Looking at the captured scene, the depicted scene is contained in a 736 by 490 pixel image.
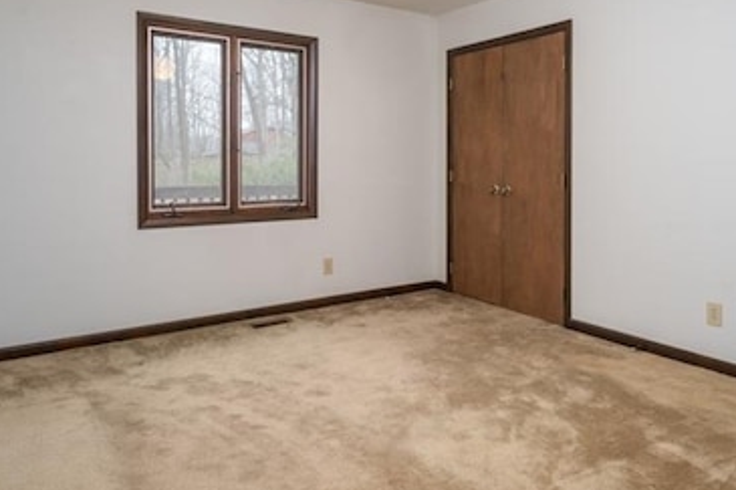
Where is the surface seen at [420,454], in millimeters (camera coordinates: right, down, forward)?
(216, 804, 2399)

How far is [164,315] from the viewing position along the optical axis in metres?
4.22

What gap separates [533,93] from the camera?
421 cm

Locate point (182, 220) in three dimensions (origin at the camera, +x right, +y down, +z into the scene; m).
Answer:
(-1.23, -0.18, 4.20)

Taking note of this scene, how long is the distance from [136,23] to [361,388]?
2.72 metres

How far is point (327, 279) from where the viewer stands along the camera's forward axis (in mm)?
4856

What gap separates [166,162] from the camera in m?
4.19

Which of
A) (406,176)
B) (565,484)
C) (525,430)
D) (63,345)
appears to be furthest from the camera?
(406,176)

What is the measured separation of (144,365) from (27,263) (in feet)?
3.15

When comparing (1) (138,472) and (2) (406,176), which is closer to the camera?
(1) (138,472)

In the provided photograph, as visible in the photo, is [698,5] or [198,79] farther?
[198,79]

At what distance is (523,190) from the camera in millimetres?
4388

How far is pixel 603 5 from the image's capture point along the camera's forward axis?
363cm

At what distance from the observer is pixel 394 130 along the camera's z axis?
5.05 m

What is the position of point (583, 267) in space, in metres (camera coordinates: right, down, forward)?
(1.48, 0.15, 3.98)

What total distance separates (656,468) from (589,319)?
6.02ft

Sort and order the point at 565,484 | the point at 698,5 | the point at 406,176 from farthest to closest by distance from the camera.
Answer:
the point at 406,176 > the point at 698,5 > the point at 565,484

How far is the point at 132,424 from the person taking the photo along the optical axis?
2809 millimetres

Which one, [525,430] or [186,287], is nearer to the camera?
[525,430]

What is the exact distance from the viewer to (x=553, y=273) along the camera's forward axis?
4206 mm

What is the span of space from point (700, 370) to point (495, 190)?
6.58 ft

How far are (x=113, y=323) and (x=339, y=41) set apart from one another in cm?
261

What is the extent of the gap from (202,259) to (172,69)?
4.30ft
